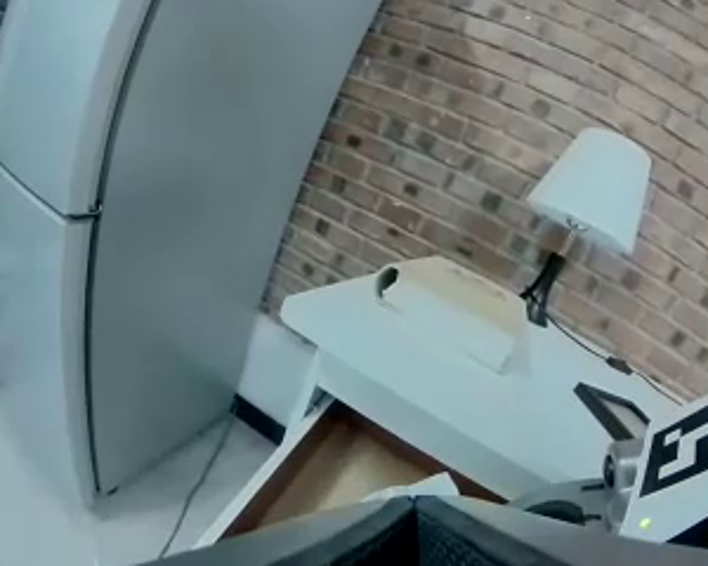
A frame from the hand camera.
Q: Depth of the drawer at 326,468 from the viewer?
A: about 41.7cm
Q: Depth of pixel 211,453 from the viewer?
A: about 93.4cm
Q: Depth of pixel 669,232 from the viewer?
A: about 60.2cm
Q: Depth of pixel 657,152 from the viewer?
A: about 59.3cm
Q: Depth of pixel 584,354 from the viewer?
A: about 54.4cm
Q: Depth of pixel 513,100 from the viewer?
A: about 70.8cm
